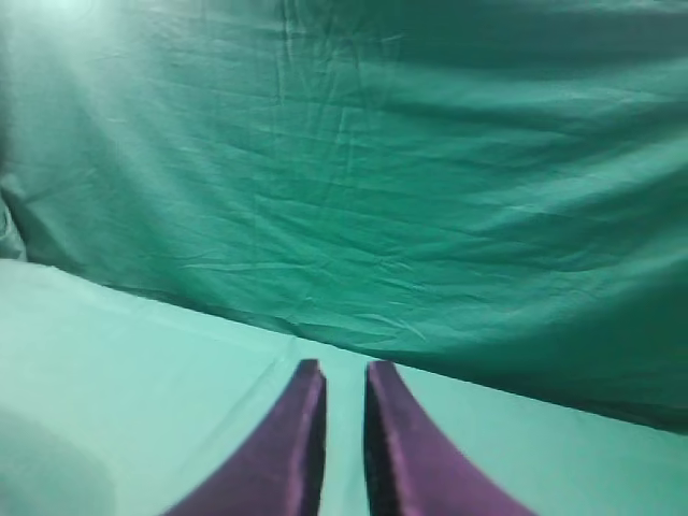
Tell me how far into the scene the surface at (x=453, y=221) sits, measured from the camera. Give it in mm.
~582 millimeters
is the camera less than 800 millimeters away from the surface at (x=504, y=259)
yep
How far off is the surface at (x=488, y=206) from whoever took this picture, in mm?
~561 millimeters
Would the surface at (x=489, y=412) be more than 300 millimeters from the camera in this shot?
yep
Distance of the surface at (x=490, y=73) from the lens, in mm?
~513 millimeters
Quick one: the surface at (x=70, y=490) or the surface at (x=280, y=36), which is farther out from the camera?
the surface at (x=280, y=36)
